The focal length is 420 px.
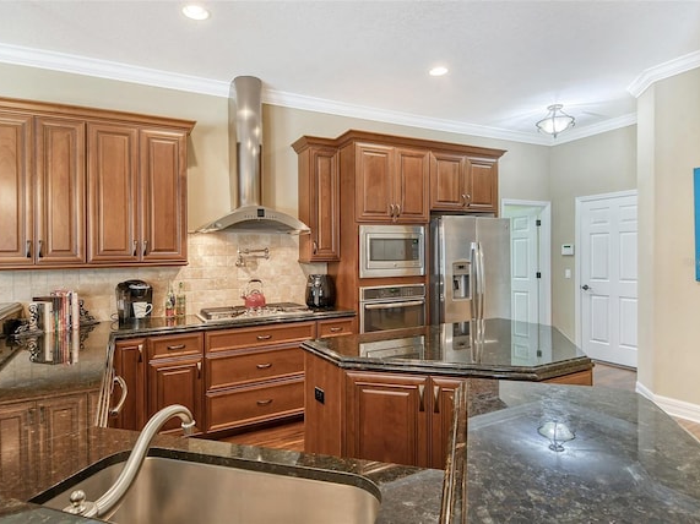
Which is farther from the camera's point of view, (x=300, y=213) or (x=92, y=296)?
(x=300, y=213)

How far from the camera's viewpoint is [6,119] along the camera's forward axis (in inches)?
108

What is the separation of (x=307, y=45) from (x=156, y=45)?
1.13 m

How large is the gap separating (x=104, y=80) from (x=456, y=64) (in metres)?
2.94

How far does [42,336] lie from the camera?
9.21ft

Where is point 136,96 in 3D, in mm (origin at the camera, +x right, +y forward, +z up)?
(-1821, 3490, 1415)

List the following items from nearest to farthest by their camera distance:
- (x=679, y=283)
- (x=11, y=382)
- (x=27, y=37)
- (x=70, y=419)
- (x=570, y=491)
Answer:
(x=570, y=491) < (x=70, y=419) < (x=11, y=382) < (x=27, y=37) < (x=679, y=283)

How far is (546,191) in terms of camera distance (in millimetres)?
5956

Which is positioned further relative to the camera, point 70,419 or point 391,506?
point 70,419

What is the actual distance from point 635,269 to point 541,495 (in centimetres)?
525

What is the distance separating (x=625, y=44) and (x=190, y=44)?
3.34m

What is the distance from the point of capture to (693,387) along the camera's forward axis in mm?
3670

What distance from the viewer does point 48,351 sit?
2.32 metres

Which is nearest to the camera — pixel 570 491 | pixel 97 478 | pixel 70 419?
pixel 570 491

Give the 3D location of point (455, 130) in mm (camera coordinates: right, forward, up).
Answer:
(1306, 5261, 1643)

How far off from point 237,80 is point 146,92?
30.6 inches

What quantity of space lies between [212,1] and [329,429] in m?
2.61

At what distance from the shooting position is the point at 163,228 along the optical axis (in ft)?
10.7

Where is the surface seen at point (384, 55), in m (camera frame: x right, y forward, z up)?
(0.27, 3.36, 1.66)

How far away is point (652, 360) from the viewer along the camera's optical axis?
3.94 meters

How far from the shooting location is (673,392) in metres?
3.79

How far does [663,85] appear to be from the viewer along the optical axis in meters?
3.83
